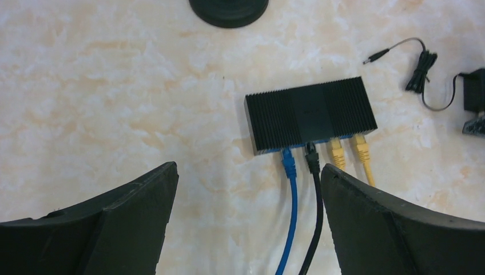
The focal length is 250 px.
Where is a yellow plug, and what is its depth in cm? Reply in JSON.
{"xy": [361, 144], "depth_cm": 27.8}
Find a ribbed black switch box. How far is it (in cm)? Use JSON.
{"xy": [298, 116], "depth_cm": 27.3}
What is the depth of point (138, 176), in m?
0.277
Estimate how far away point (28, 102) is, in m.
0.290
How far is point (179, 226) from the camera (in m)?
0.267
